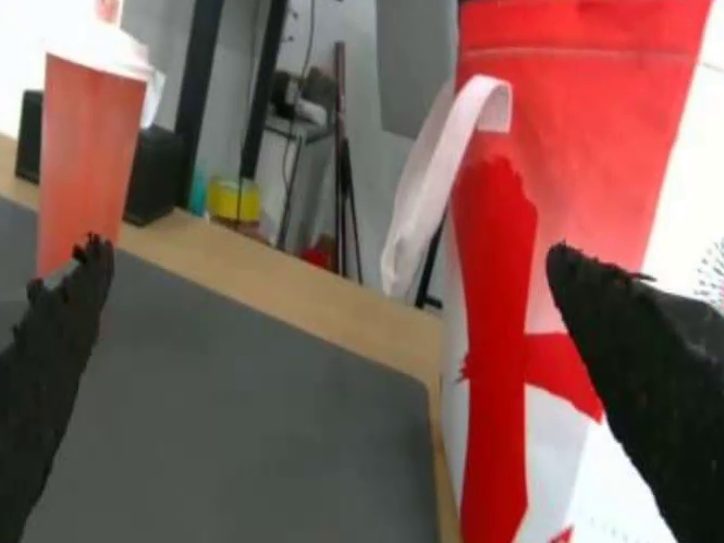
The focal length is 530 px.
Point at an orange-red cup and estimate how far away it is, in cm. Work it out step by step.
Position in the image: (93, 78)
Opposite edges: (42, 149), (133, 154)
Size in pixels = sqrt((133 - 42)^2 + (154 - 149)^2) = 91 px
Real size: about 6.8 cm
Depth = focal length * real size / size in pixels = 530 * 6.8 / 91 = 39.6 cm
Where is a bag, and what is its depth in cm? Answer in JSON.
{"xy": [626, 122], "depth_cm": 22.1}
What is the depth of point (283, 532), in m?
0.383
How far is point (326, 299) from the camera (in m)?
0.774
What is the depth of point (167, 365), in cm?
50.6
